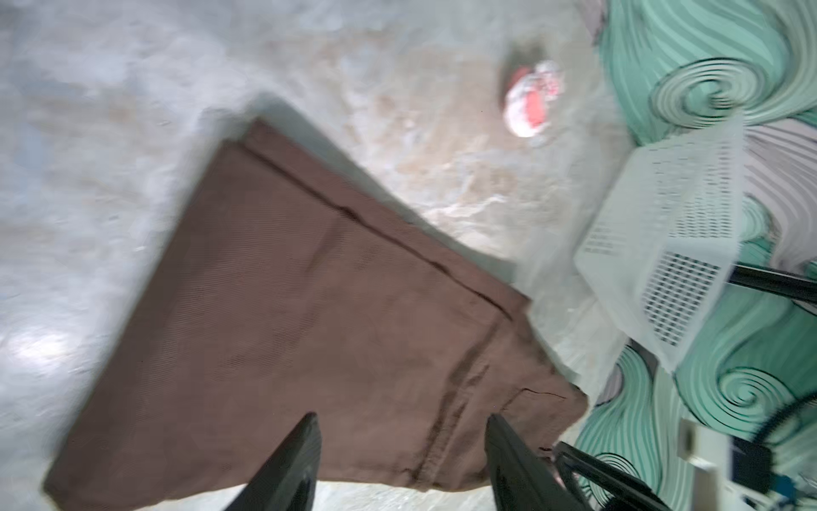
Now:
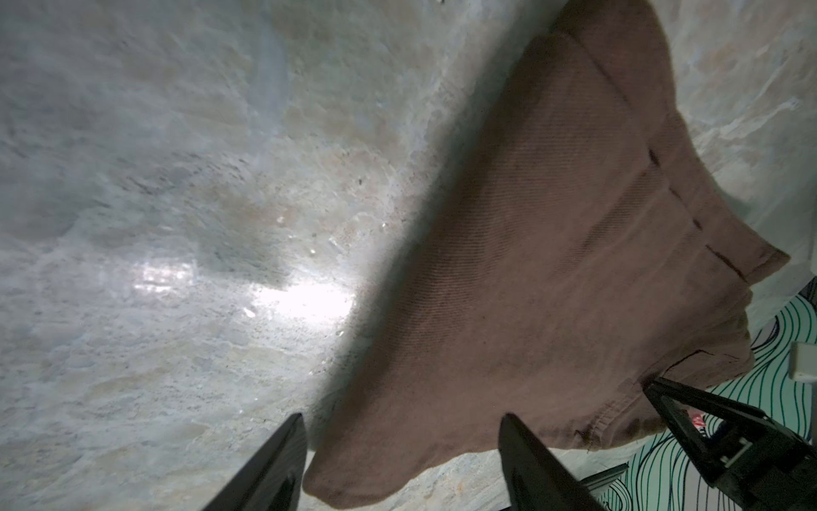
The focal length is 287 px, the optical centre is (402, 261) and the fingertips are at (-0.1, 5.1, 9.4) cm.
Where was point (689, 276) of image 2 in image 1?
[453, 307]
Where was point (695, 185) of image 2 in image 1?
[416, 240]
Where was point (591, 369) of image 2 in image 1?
[393, 396]
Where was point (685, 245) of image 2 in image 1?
[431, 280]
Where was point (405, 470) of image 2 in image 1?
[156, 480]
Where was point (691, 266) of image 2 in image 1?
[451, 299]
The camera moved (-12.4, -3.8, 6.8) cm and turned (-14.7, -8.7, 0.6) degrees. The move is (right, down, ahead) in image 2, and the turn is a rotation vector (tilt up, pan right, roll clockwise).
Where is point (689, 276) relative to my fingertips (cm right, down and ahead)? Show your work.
Same point in image 1: (453, 307)
Lens distortion: small
Corrected for the turn = (453, 307) rotated by (14.7, 8.7, -0.6) degrees = (499, 232)
Parallax in x = 499 - 689 = -190 px
Pixels from centre = 499 - 402 = 97 px
Depth = (focal length × move right - pixels from centre × move ahead) / parallax = (287 × (-12.4) - 97 × 6.8) / (-190) = (-3558.8 - 659.6) / (-190) = -4218.4 / (-190) = 22.2 cm
Right of the camera ≈ 22.3 cm
Down from the camera ≈ 1.0 cm
From the fingertips = (right, down, depth) - fingertips = (22.3, 1.0, 22.2) - (-0.1, 5.1, 9.4) = (22.4, -4.1, 12.8) cm
Between the fingers? no
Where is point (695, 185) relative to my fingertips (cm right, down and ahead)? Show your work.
Same point in image 1: (416, 240)
Lens distortion: small
Corrected for the turn = (416, 240) rotated by (14.7, 8.7, -0.6) degrees = (462, 161)
Parallax in x = 462 - 695 = -233 px
Pixels from centre = 462 - 402 = 60 px
Depth = (focal length × move right - pixels from centre × move ahead) / parallax = (287 × (-12.4) - 60 × 6.8) / (-233) = (-3558.8 - 408) / (-233) = -3966.8 / (-233) = 17.0 cm
Right of the camera ≈ 17.4 cm
Down from the camera ≈ -4.3 cm
From the fingertips = (right, down, depth) - fingertips = (17.4, -4.3, 17.0) - (-0.1, 5.1, 9.4) = (17.5, -9.4, 7.6) cm
Between the fingers? no
